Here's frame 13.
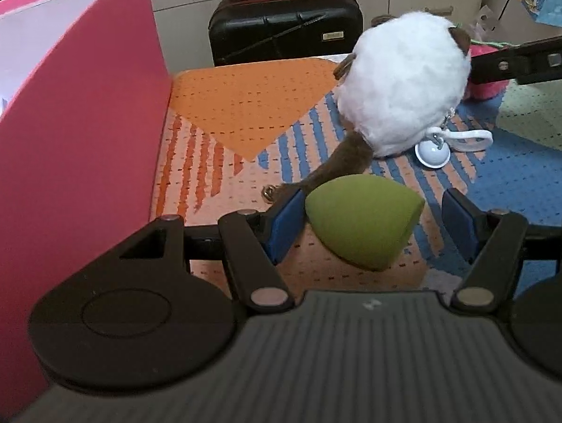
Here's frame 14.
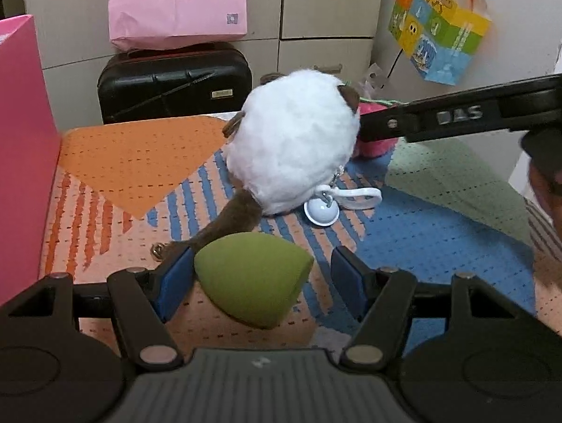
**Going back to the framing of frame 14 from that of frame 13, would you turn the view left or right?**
right

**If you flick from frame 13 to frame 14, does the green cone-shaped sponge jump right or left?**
left

